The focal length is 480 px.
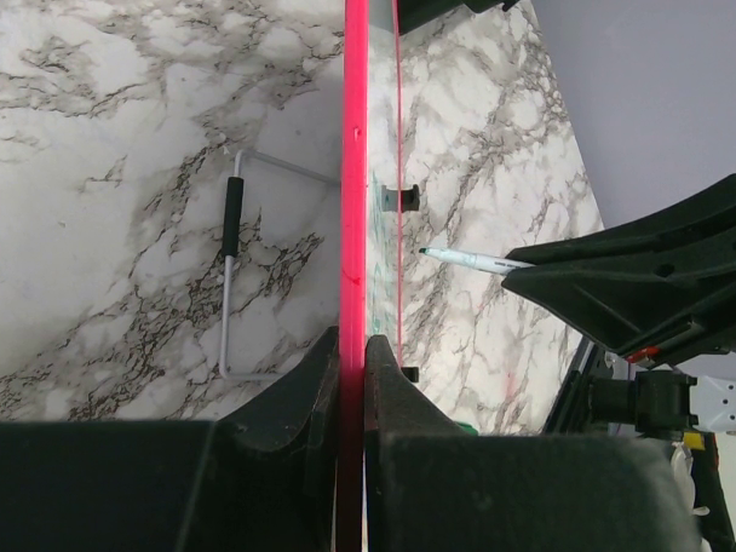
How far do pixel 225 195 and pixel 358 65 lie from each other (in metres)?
0.209

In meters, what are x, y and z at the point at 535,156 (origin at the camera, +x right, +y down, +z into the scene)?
(0.230, -0.164, 0.650)

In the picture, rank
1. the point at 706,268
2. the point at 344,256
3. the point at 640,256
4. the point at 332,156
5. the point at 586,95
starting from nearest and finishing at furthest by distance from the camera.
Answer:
the point at 344,256 → the point at 706,268 → the point at 640,256 → the point at 332,156 → the point at 586,95

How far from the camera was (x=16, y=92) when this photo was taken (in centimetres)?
23.7

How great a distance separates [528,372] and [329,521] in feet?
1.712

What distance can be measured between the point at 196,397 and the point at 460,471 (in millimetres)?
283

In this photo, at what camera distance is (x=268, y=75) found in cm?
34.5

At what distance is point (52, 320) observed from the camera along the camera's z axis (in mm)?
237

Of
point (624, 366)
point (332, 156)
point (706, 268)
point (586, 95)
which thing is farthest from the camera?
point (624, 366)

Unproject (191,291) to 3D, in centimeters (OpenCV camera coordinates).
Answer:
(-10.8, 0.9, 29.0)

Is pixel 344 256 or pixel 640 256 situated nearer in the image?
pixel 344 256

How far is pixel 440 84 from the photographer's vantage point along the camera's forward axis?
503 mm

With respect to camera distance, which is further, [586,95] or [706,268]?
[586,95]

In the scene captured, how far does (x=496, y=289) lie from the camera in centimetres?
54.5

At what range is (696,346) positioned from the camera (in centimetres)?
24.7

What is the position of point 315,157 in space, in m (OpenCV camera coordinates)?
(-0.041, -0.091, 0.369)

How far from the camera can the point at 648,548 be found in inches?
1.15

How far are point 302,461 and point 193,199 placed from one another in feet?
0.861

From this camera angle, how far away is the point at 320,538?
0.088 m

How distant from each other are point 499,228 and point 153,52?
40.4 cm

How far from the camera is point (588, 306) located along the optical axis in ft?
0.869

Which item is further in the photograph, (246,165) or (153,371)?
(246,165)

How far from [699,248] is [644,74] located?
591mm
